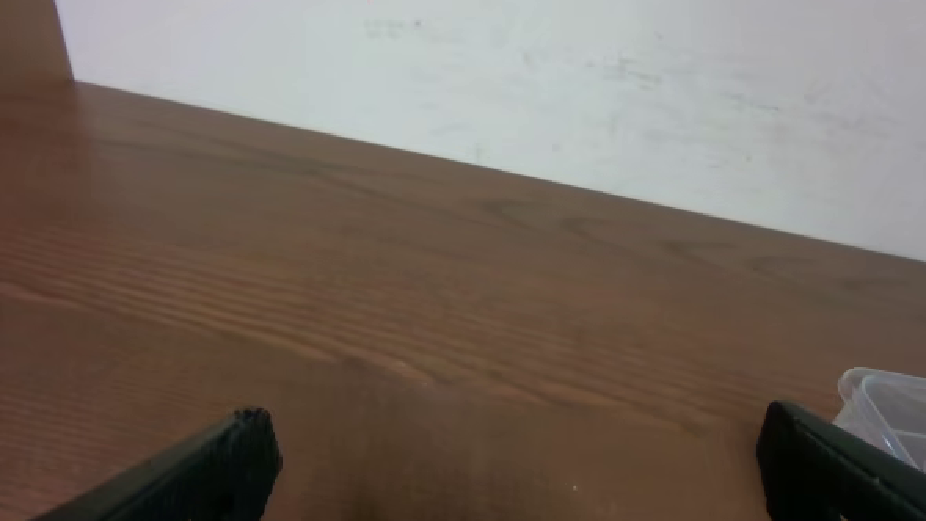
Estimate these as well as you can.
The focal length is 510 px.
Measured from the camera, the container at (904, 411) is 25.3 centimetres away.
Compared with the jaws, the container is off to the right.
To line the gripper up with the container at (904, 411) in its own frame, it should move 20.0 centimetres to the right and 11.2 centimetres down.
